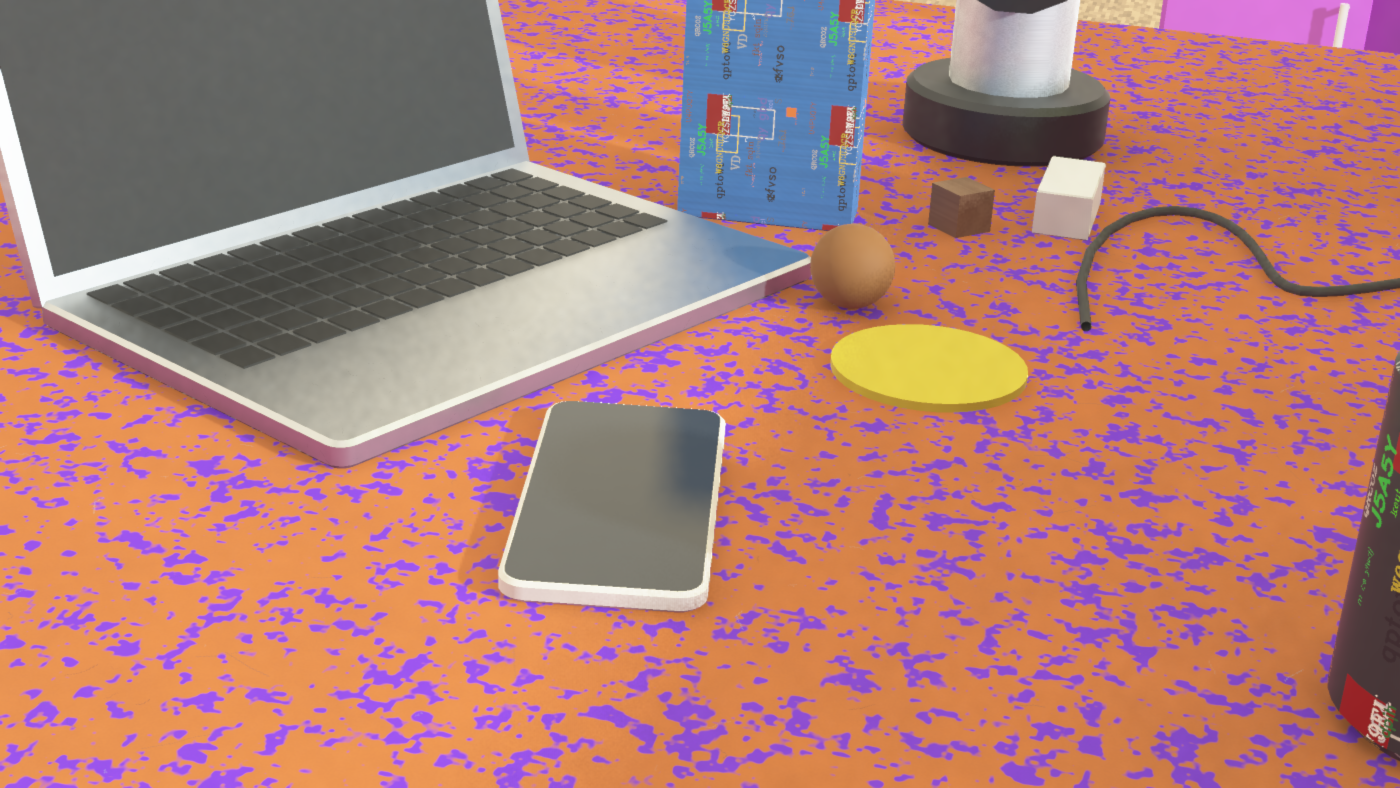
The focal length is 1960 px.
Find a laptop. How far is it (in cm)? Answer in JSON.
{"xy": [330, 215], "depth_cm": 96.8}
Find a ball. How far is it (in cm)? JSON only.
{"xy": [852, 266], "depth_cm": 89.8}
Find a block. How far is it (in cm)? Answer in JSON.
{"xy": [961, 207], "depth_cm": 101.3}
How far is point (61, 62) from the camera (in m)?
0.857
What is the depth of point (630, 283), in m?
0.907
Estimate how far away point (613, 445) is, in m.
0.761
